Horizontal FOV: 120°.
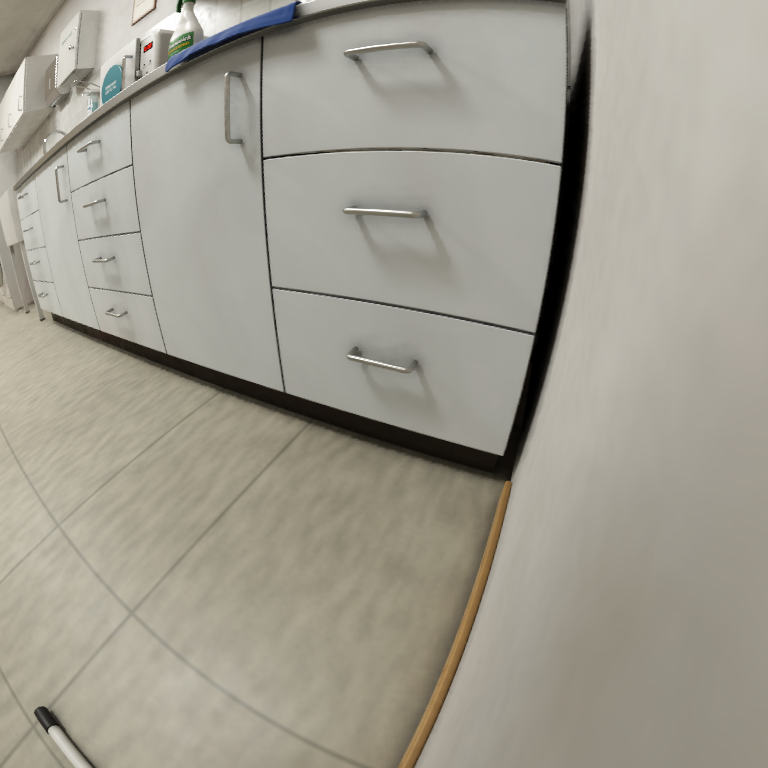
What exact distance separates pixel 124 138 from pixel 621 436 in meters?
1.088

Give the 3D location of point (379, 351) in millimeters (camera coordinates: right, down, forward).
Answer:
(-8, -55, 618)

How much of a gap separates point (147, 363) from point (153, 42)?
1.085 meters

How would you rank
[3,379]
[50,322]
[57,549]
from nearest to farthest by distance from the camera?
[57,549], [3,379], [50,322]

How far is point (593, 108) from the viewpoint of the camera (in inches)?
11.14

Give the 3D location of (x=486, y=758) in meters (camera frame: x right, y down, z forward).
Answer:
(0.047, 0.170, 0.098)

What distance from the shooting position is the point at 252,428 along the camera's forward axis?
826mm

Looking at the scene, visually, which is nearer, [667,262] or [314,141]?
[667,262]

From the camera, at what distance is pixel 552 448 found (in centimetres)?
29.1

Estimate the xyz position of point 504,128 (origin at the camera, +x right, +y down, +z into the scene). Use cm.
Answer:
(15.2, -32.1, 36.4)

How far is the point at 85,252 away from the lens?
2.966 ft

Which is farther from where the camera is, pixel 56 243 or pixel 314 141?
pixel 56 243

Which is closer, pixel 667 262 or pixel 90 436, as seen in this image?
pixel 667 262

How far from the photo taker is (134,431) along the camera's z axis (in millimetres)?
788

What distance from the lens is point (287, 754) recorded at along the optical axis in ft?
0.908

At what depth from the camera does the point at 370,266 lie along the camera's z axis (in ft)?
1.786

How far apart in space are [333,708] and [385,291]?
2.004 ft

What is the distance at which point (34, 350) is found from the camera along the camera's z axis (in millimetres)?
1197

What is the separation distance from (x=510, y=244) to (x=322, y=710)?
0.668 meters

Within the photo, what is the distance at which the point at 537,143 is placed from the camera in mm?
358

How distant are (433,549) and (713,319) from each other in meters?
0.586

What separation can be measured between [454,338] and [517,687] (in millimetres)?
478

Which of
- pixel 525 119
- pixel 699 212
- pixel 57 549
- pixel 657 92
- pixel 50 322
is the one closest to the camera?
pixel 699 212
